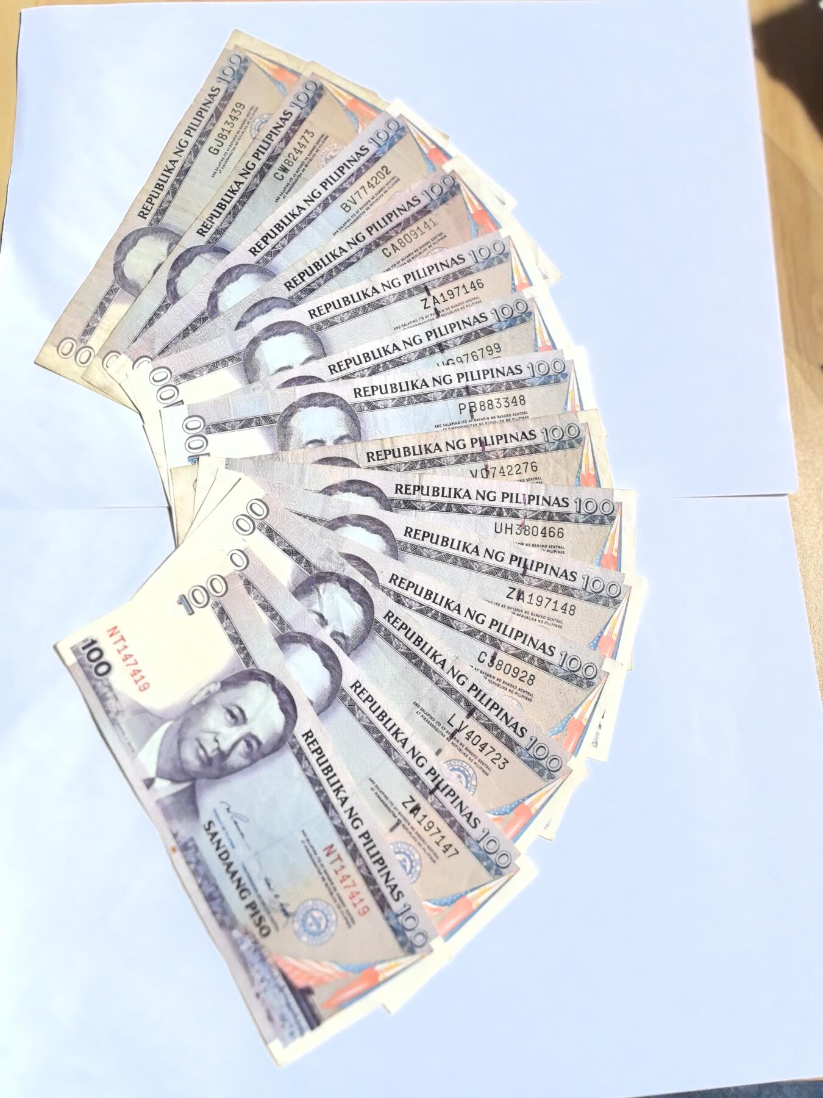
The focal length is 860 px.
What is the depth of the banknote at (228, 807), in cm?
29.3
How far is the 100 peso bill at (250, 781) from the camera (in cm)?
29.3
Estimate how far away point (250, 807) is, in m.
0.291
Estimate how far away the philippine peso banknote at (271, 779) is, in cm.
29.3
